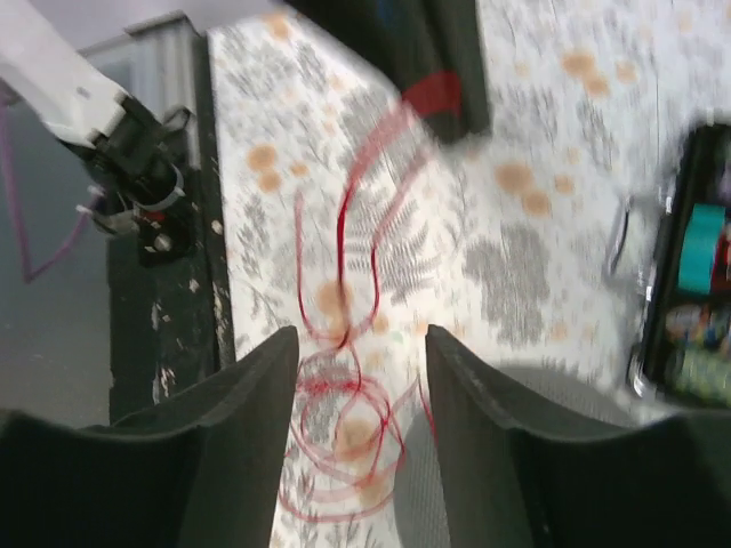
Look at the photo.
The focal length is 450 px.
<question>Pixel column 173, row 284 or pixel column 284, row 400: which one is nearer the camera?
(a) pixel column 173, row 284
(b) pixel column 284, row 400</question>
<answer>b</answer>
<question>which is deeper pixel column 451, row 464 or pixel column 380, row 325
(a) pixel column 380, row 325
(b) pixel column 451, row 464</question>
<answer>a</answer>
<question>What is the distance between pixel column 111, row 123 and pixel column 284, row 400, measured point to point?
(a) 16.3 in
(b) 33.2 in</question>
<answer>a</answer>
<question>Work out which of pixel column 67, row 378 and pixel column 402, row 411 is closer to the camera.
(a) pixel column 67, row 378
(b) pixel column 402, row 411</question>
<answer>b</answer>
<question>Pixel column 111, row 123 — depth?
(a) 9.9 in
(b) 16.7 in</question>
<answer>b</answer>
